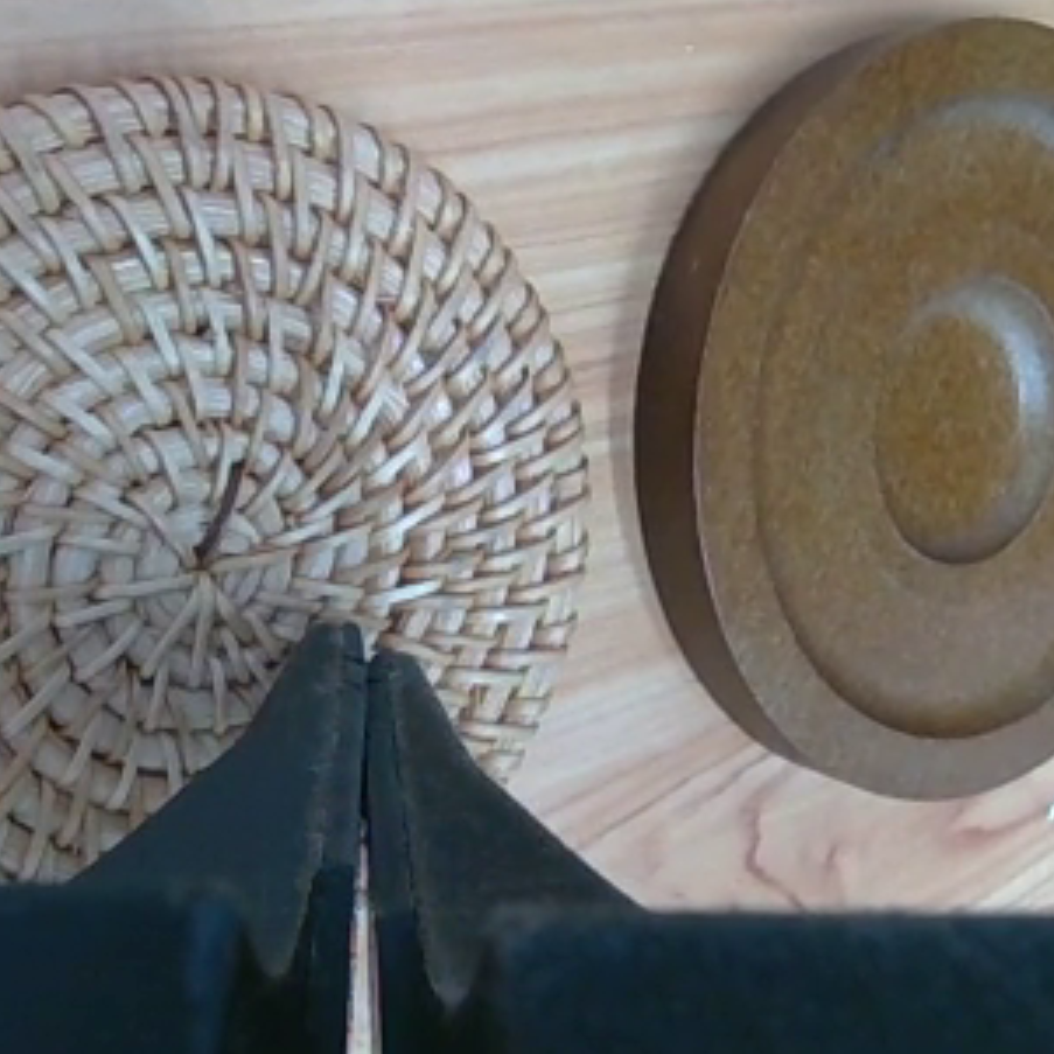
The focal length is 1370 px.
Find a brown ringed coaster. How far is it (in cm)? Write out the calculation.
Pixel: (926, 400)
Opposite edges: (929, 29), (929, 796)
Size in the image = 796 - 29 = 767 px
Actual size ≈ 10.5 cm
Distance from the camera = focal length * actual size / size in the image = 1370 * 10.5 / 767 = 18.8 cm
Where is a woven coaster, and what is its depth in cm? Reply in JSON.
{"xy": [155, 372], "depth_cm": 13.7}
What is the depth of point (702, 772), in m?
0.188
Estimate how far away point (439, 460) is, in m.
0.155
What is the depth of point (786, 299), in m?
0.173
